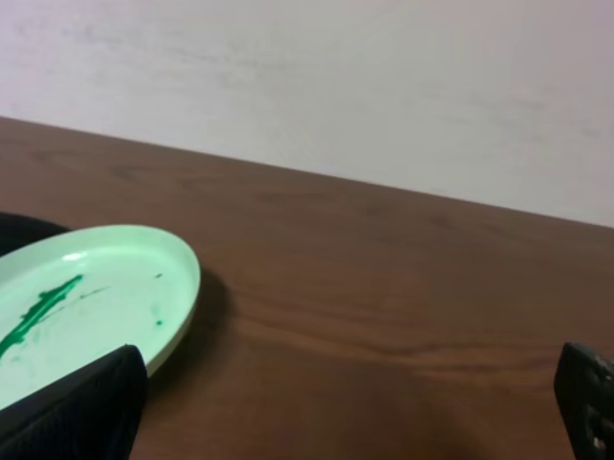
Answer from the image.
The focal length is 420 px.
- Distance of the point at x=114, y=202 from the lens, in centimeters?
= 48.7
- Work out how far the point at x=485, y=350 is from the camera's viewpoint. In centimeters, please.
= 34.2
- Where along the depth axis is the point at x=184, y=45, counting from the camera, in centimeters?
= 57.2
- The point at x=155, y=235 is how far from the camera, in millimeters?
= 351
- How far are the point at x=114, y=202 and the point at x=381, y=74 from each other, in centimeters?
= 36.6
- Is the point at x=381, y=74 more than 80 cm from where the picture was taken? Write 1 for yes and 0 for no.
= 0
